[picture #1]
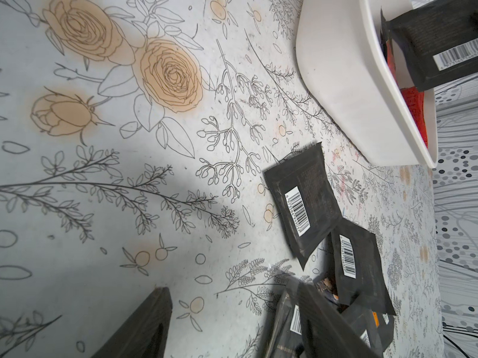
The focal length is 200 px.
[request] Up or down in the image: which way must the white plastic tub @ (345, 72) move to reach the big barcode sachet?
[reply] down
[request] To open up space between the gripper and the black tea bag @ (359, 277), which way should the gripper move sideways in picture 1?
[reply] left
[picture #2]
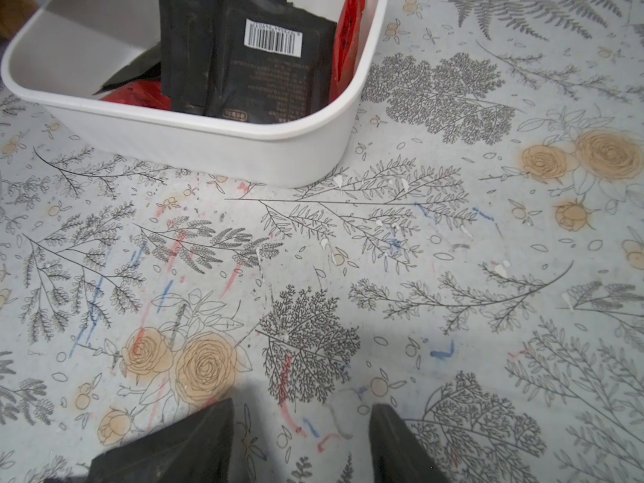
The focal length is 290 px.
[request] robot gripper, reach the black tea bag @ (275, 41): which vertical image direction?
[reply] up
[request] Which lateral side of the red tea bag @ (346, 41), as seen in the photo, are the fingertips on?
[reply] left
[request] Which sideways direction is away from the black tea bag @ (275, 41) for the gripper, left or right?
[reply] right
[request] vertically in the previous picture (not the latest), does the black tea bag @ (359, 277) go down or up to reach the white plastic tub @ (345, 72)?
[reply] up
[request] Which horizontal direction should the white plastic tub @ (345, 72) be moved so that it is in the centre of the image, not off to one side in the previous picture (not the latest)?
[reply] left
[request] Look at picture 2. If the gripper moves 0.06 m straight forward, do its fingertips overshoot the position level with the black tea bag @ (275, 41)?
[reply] no
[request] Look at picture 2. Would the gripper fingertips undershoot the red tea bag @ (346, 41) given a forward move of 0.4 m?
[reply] no
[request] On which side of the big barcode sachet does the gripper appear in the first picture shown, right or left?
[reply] left
